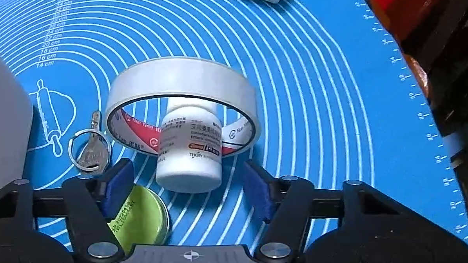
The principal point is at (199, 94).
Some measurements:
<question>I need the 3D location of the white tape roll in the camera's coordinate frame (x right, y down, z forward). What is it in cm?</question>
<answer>(-0.5, -1.1, 13.4)</answer>
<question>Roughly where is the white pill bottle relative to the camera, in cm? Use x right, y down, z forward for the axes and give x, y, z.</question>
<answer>(-0.2, 2.9, 15.4)</answer>
